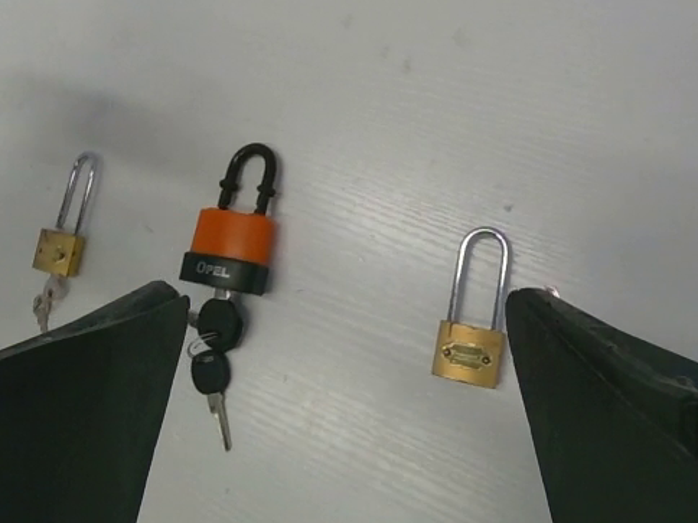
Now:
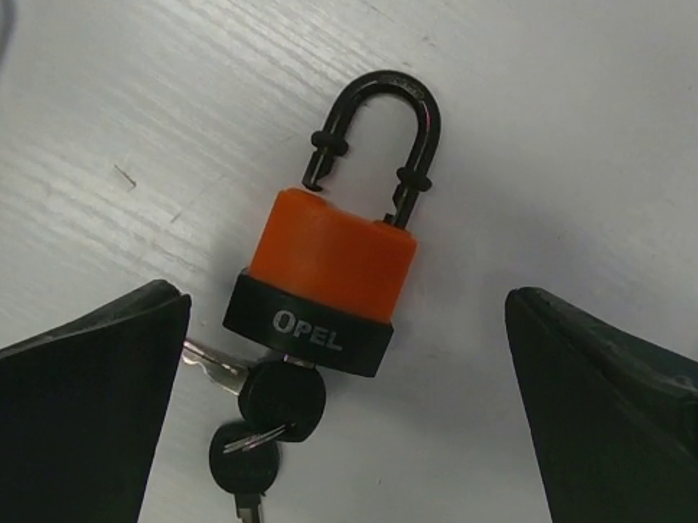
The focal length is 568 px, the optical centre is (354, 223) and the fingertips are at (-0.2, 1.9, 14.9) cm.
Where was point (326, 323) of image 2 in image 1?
[222, 264]
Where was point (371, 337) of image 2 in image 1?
[255, 272]
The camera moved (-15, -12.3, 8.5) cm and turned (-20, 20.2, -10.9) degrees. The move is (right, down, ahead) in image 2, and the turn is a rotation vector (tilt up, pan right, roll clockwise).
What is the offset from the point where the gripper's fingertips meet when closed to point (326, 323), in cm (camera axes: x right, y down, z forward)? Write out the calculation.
Match in image 1: (222, 264)
Lens distortion: small
Corrected for the turn = (222, 264) rotated by (20, -20.2, 10.9) degrees = (-19, -5)
Parallax in x = -19 - 326 = -345 px
Pixels from centre = -19 - 354 = -373 px
Depth = (focal length × move right - pixels from centre × move ahead) / parallax = (568 × (-15) - (-373) × 8.5) / (-345) = (-8520 - (-3170.5)) / (-345) = -5349.5 / (-345) = 15.5 cm
Right of the camera = (x - centre x) × depth / focal length = (326 - 354) × 15.5 / 568 = -0.8 cm
Down from the camera = (y - centre y) × depth / focal length = (323 - 223) × 15.5 / 568 = 2.7 cm
From the fingertips = (right, down, depth) - fingertips = (-0.8, 2.7, 15.5) - (-0.2, 1.9, 14.9) = (-0.6, 0.8, 0.6) cm
Between the fingers? maybe
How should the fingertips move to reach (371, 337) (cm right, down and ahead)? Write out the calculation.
Match in image 1: (255, 272)
Lens distortion: small
Corrected for the turn = (255, 272) rotated by (20, -20.2, 10.9) degrees = (26, 16)
Parallax in x = 26 - 371 = -345 px
Pixels from centre = 26 - 354 = -328 px
Depth = (focal length × move right - pixels from centre × move ahead) / parallax = (568 × (-15) - (-328) × 8.5) / (-345) = (-8520 - (-2788)) / (-345) = -5732 / (-345) = 16.6 cm
Right of the camera = (x - centre x) × depth / focal length = (371 - 354) × 16.6 / 568 = 0.5 cm
Down from the camera = (y - centre y) × depth / focal length = (337 - 223) × 16.6 / 568 = 3.3 cm
From the fingertips = (right, down, depth) - fingertips = (0.5, 3.3, 16.6) - (-0.2, 1.9, 14.9) = (0.7, 1.4, 1.7) cm
Between the fingers? no
